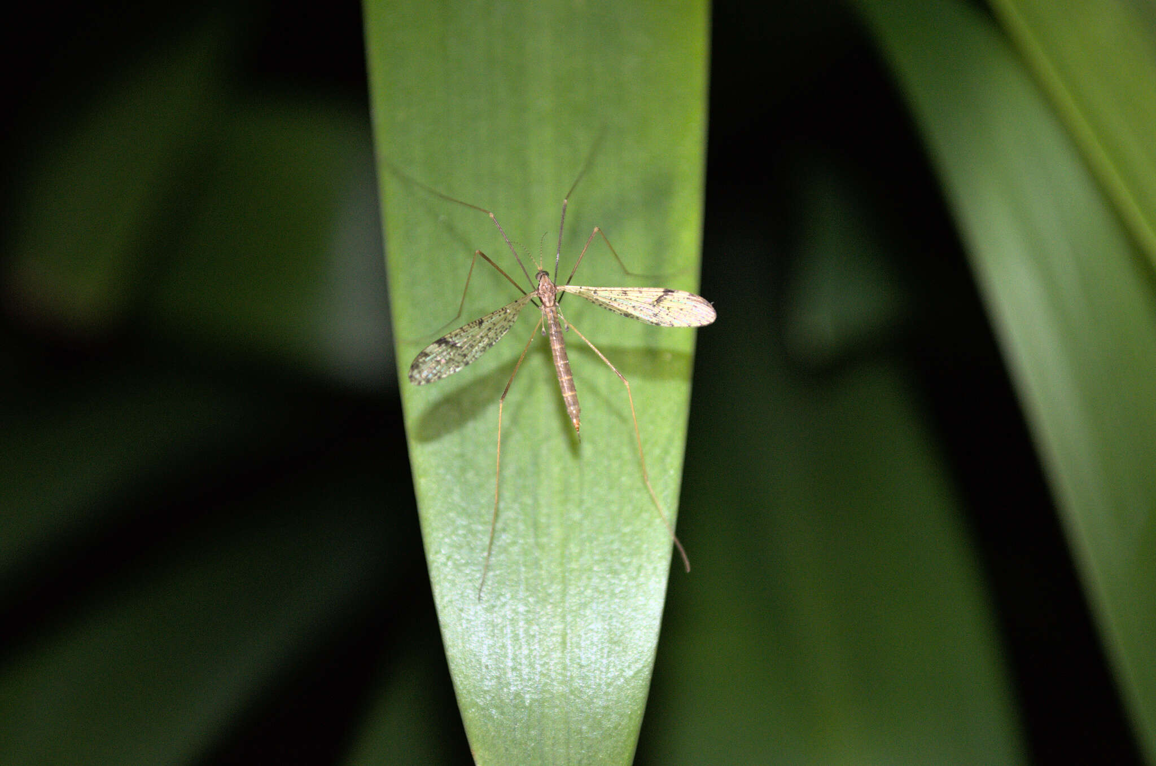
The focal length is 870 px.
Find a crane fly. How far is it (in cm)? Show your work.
Location: (555, 325)
Endpoints: (416, 356), (711, 321)
Size in the image = √((711 - 416)² + (356 - 321)²) = 297 px
Physical size ≈ 2.1 cm
Depth = focal length × physical size / size in the image = 870 × 2.1 / 297 = 6.2 cm
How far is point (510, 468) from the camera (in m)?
0.06
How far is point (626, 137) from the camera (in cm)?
5.8
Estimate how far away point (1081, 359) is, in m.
0.06
